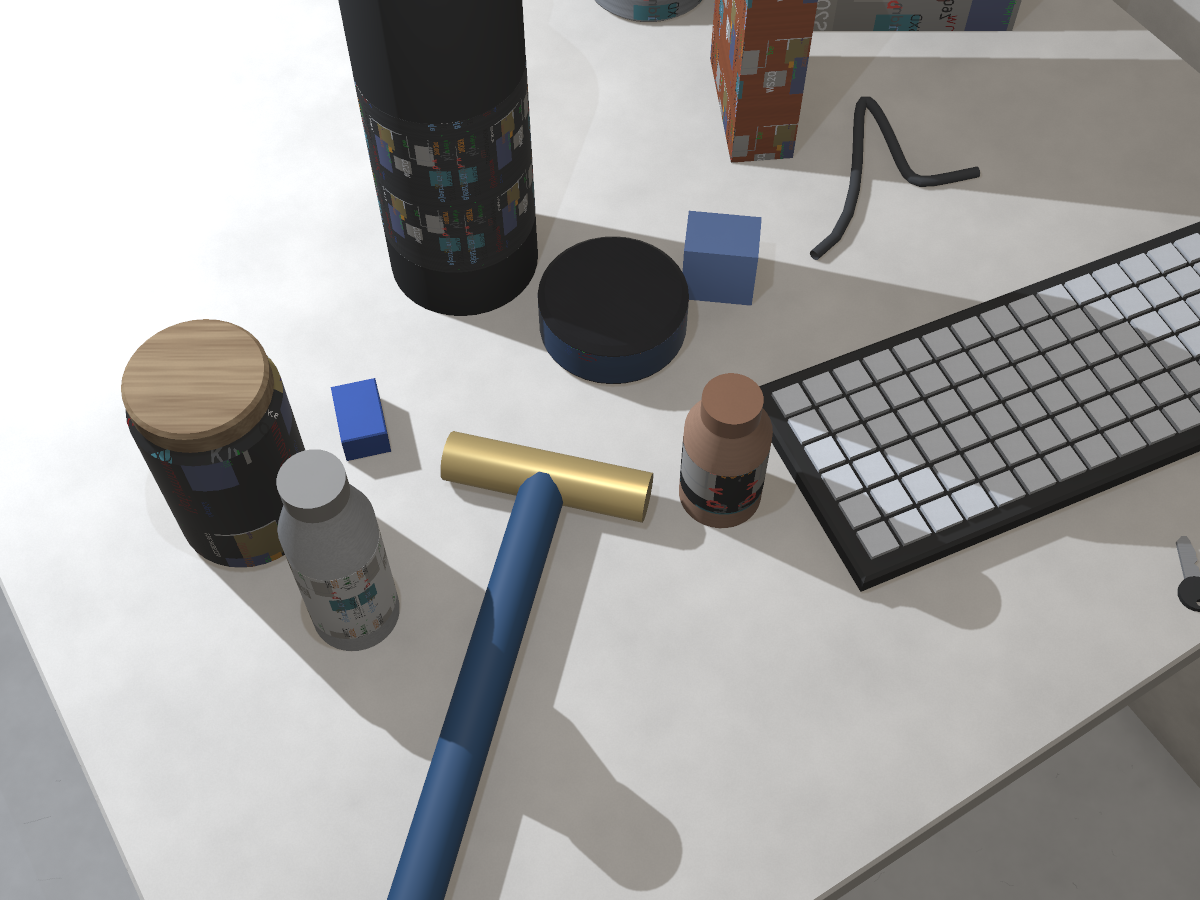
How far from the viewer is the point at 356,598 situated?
67.7 centimetres

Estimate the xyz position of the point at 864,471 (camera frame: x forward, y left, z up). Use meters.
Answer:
(0.758, -0.140, -0.011)

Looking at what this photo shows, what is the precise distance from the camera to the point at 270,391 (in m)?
0.664

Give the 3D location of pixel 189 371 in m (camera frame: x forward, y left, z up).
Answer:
(0.659, 0.189, 0.036)

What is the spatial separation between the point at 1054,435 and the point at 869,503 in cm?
11.2

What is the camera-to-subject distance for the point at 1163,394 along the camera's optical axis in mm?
783

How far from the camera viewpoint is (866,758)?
0.692 meters

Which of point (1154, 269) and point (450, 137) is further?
point (1154, 269)

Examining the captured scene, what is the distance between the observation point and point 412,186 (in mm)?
745

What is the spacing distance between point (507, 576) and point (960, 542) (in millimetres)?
235

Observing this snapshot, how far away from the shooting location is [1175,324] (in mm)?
808

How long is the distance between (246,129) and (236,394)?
0.323 metres

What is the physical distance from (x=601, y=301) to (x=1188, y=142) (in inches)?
15.88

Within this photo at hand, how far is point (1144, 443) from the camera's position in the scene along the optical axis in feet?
2.515

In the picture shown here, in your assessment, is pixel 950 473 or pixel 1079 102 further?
pixel 1079 102

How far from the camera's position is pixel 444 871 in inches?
25.35

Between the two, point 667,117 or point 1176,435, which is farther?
point 667,117

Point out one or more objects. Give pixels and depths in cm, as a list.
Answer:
- can [613, 309]: 79.3 cm
